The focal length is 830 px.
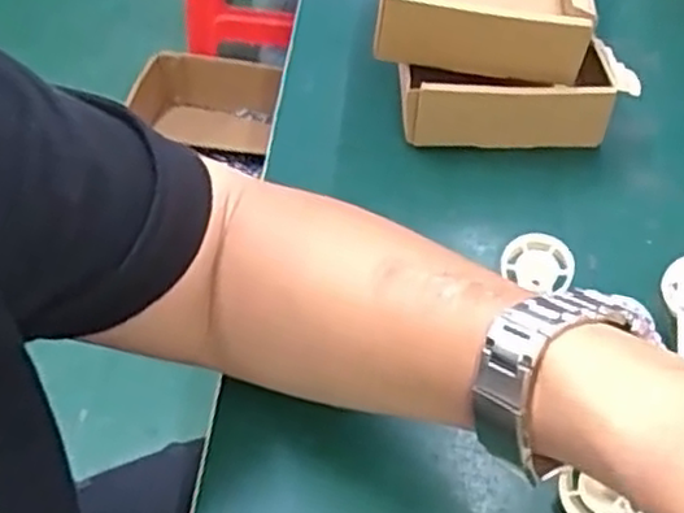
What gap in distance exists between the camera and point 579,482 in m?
0.395

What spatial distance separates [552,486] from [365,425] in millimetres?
97

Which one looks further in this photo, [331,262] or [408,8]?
[408,8]

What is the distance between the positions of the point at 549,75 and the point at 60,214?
32.1 cm

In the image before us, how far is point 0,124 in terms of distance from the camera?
0.302m

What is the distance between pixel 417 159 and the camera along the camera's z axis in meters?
0.549

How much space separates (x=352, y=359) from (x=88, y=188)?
118 millimetres

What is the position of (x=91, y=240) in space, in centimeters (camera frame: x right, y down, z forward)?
(-9.2, -0.7, 33.1)

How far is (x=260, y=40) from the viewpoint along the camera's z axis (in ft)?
4.945

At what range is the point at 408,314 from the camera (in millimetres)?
316

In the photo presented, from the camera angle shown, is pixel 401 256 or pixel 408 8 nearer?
pixel 401 256

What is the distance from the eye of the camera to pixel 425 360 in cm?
30.9

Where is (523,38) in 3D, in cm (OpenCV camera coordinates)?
(11.1, -13.3, 49.1)

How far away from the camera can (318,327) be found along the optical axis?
34.5 cm

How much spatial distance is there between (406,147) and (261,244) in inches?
8.13

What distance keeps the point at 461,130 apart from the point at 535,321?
0.269 metres

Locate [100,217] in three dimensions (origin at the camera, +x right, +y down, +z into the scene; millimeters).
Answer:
(-89, -16, 333)

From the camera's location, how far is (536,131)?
526mm

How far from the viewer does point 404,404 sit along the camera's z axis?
33.4cm

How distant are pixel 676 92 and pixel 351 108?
239mm
